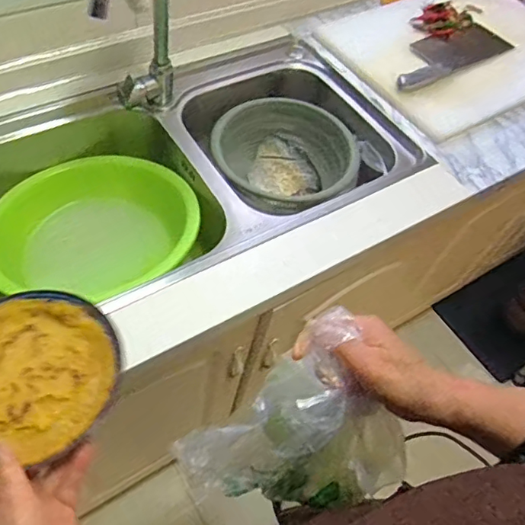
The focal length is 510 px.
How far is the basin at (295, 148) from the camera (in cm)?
94.6
